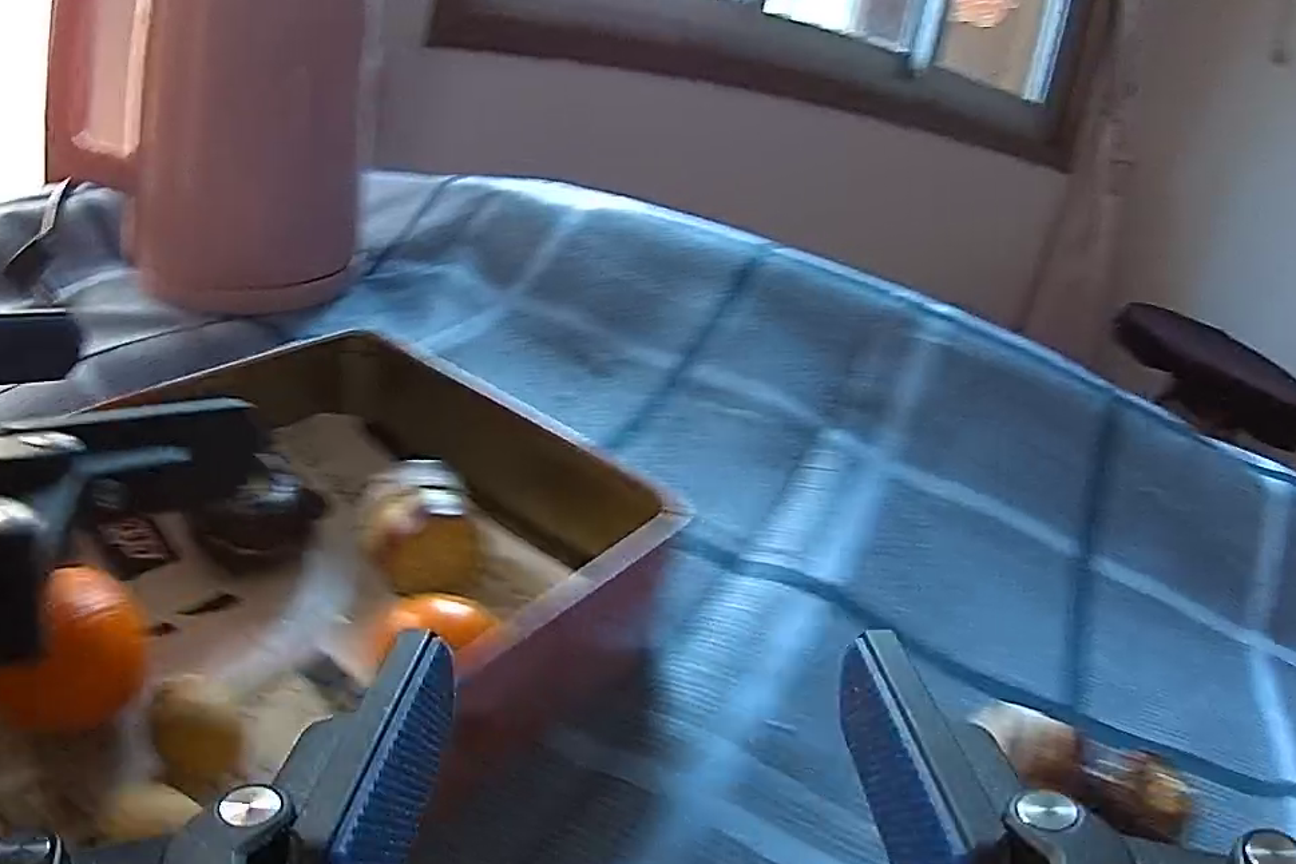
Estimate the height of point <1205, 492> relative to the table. 37 millimetres
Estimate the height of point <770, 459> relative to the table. 0 millimetres
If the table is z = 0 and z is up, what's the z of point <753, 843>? 0 millimetres
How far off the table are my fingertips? 76 millimetres
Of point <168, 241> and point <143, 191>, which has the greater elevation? point <143, 191>
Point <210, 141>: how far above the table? 80 millimetres
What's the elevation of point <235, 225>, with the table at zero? 38 millimetres
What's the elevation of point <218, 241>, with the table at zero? 29 millimetres
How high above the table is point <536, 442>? 35 millimetres
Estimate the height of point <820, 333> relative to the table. 34 millimetres
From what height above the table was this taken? 169 millimetres
